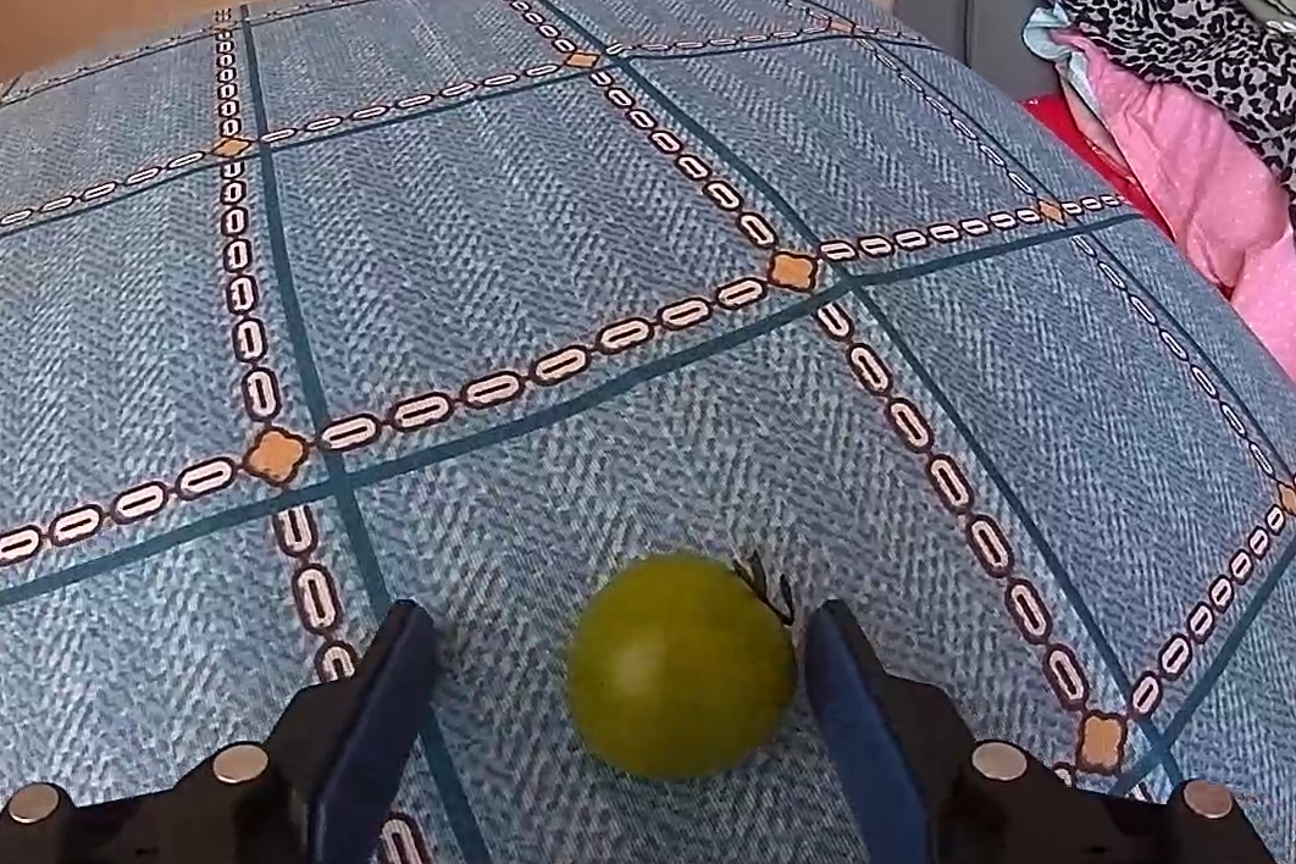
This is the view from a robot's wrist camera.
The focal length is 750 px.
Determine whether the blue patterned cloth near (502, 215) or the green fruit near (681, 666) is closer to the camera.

the green fruit

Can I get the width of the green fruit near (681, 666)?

3.4 cm

